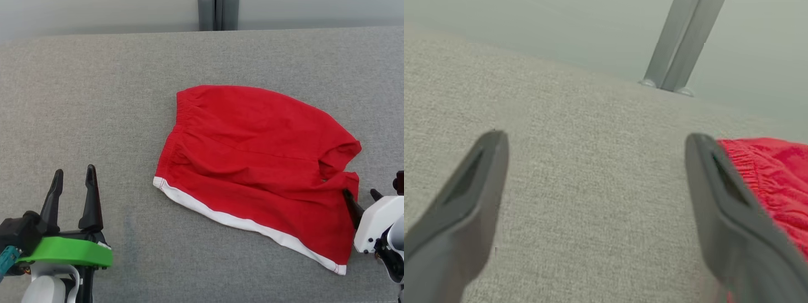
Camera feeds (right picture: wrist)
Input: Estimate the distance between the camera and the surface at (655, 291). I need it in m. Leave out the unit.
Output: 0.239
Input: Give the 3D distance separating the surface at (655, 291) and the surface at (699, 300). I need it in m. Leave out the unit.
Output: 0.024
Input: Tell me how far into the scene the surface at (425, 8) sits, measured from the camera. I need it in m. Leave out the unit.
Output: 0.697
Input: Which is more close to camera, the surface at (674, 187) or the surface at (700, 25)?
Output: surface at (674, 187)
